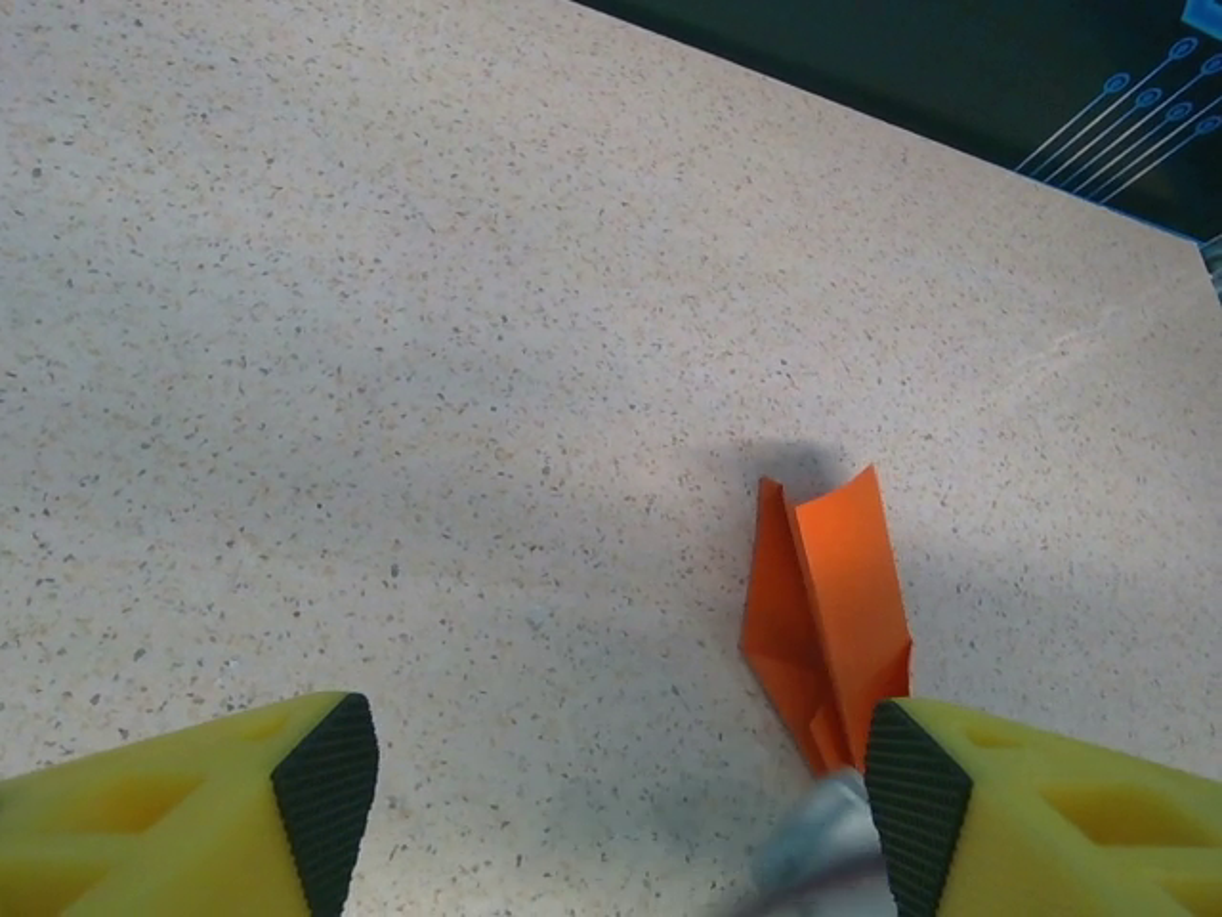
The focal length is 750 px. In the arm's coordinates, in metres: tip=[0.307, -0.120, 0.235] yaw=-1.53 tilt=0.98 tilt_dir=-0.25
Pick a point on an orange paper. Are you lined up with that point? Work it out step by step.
Orange paper: at (825, 629)
Spot straight below the gripper: (385, 782)
Gap right in the image: about 0.184 m
Gap up in the image: about 0.069 m
Image right, in the arm's axes = (cos(yaw), sin(yaw)) = (cos(-1.53), sin(-1.53)) = (0.041, -0.999)
Image up, in the arm's axes = (-sin(yaw), cos(yaw)) = (0.999, 0.041)
Move = gap right * image right + gap up * image up = 0.184 * (0.041, -0.999) + 0.069 * (0.999, 0.041) = (0.076, -0.181) m
Goal = tip + move = (0.307, -0.120) + (0.076, -0.181) = (0.383, -0.301) m
Length of the move = sqrt(0.076^2 + (-0.181)^2) = 0.196 m
Lined up (within 0.02 m)? 0.196 >= 0.02, so no
